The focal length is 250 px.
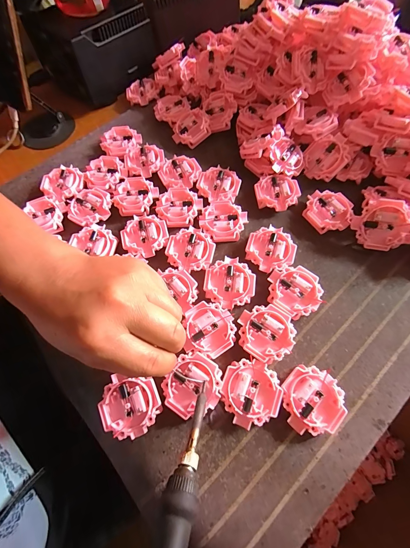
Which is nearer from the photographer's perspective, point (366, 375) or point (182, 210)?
point (366, 375)

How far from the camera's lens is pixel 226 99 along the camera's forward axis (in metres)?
0.347

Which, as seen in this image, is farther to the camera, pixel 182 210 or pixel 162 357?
pixel 182 210

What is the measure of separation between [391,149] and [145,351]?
349mm

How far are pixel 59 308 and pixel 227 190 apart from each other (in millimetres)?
228

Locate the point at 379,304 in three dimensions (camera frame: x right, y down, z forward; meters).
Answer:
(0.183, 0.032, 0.262)

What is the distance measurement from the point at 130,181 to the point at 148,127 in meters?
0.121

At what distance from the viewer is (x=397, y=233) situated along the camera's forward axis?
0.266 m

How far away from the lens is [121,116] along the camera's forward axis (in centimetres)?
39.1

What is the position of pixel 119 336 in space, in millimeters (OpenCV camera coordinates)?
(-52, 38, 152)

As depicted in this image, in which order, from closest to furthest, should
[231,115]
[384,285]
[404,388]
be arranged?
[404,388]
[384,285]
[231,115]

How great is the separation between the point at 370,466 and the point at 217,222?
2.778ft

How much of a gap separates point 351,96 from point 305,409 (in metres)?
0.348

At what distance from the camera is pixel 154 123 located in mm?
377

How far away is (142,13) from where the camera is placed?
1.214 ft

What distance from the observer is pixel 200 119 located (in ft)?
1.128

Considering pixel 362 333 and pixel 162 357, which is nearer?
pixel 162 357

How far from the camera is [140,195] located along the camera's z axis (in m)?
0.305

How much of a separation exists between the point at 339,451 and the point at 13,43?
521mm

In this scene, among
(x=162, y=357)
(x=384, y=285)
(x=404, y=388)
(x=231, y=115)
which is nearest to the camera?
(x=162, y=357)

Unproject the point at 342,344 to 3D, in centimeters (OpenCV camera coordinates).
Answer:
(13.7, 7.0, 24.8)

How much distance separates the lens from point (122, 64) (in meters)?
0.387

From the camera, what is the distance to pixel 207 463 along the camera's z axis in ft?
0.697
